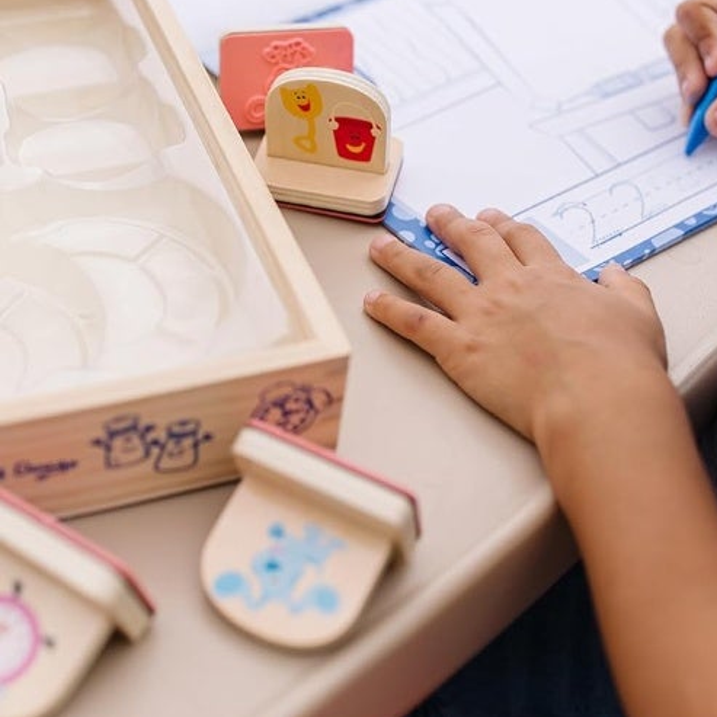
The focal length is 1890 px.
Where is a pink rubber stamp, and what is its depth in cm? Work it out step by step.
Position in the image: (272, 61)
Edge pixels: (220, 89), (346, 29)
Apparent size = √((346 − 220)² + (89 − 29)²) = 140 px
Physical size ≈ 4.8 cm
Distance = focal length × physical size / apparent size = 1890 × 4.8 / 140 = 64.8 cm
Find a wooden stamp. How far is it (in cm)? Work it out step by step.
Position in the image: (303, 538)
Edge pixels: (256, 634), (341, 457)
Apparent size = √((341 − 256)² + (634 − 457)²) = 196 px
Physical size ≈ 5.4 cm
Distance = focal length × physical size / apparent size = 1890 × 5.4 / 196 = 52.1 cm
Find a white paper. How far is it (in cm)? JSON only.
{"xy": [566, 99], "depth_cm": 69.8}
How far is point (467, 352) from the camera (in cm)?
58.0
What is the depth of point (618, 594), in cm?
53.2
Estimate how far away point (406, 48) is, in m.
0.707
